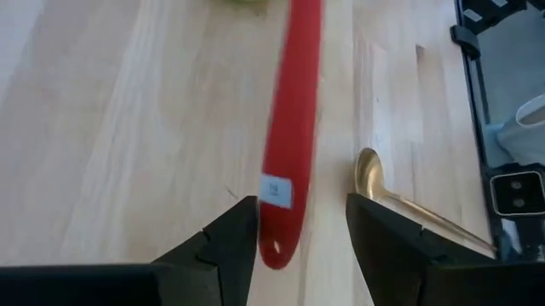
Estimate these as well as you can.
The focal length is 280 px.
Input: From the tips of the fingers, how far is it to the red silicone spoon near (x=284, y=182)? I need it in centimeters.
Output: 1.8 cm from the fingertips.
